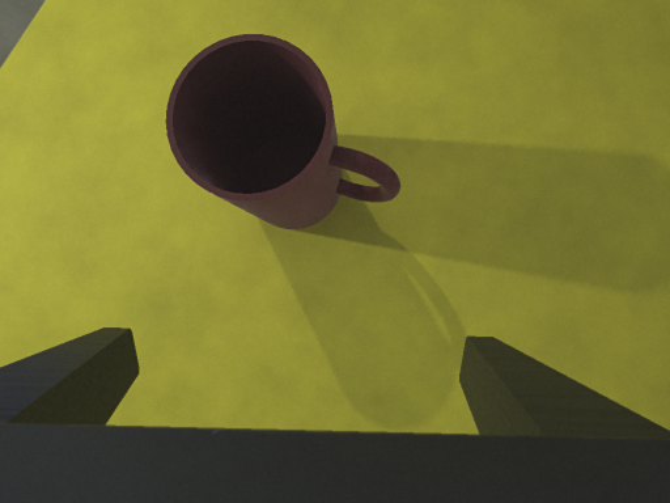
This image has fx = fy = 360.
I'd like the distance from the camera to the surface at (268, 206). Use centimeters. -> 16.4 cm.
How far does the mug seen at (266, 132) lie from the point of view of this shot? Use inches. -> 9.6 in.
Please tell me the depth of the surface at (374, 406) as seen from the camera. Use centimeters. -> 24.8 cm.
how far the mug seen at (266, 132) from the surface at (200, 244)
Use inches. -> 3.7 in.
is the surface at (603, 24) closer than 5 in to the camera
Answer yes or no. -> No.
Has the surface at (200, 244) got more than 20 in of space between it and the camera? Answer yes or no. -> No.
